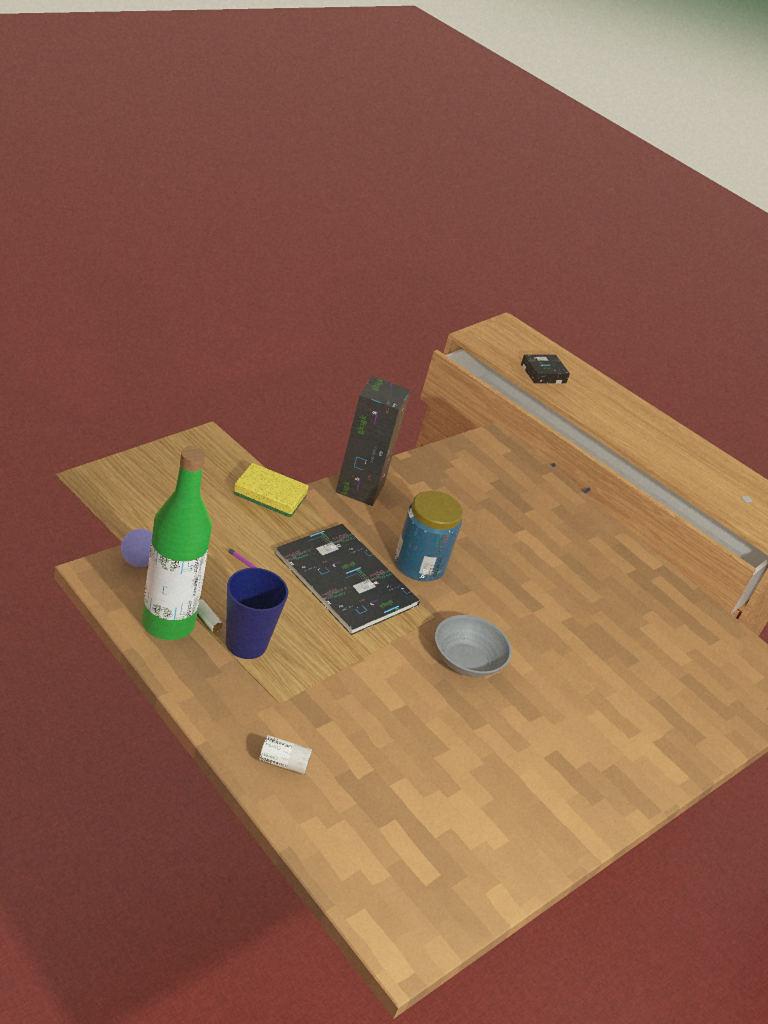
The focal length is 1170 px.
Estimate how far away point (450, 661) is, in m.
1.672
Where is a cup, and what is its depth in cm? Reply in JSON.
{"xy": [248, 622], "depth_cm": 158.0}
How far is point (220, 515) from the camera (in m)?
1.860
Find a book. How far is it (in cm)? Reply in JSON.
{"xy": [347, 578], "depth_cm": 179.4}
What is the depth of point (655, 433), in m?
2.545
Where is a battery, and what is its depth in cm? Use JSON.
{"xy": [285, 754], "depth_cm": 149.1}
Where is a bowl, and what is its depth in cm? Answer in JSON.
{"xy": [472, 645], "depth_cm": 175.6}
